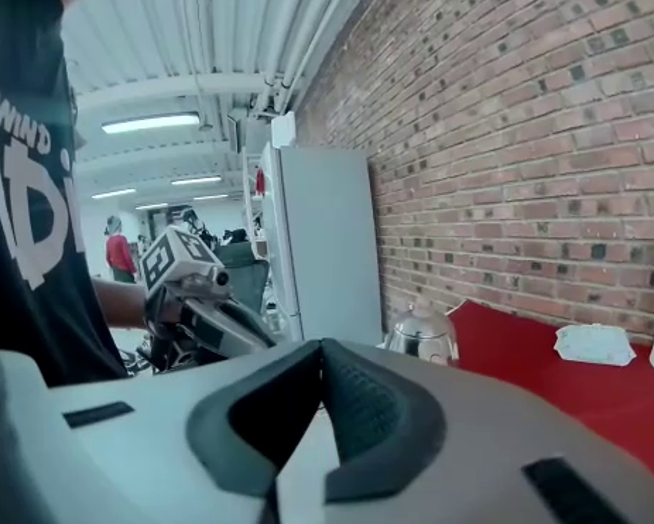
What is the Euclidean distance between point (363, 274) and point (410, 243) in metres? Tell me briefly.
Answer: approx 0.31 meters
Which of point (363, 274) or point (146, 119) is the shorter distance from the camera? Answer in a sentence.
Answer: Pretty sure it's point (363, 274).
Point (410, 243) or point (243, 48), farther from camera? Tell me briefly.
Answer: Point (243, 48), by depth.
Depth reading at point (389, 264) in metres? Answer in a sentence.
Answer: That's 1.24 meters.
Say how far point (400, 283) is from point (243, 48). I need it in metres. Tell me briefly.
Answer: Straight line: 2.39 meters.
What's the z-distance of point (400, 283) from the camera in metres? Answer in a sentence.
Answer: It's about 1.17 meters away.
What distance is there between point (146, 119) and point (249, 55) in metres? Tell me briefly.
Answer: Approximately 1.23 meters.
Tell me the distance from the viewpoint to point (249, 55). I need it in metres. Answer in a sentence.
Answer: It's about 1.40 meters away.
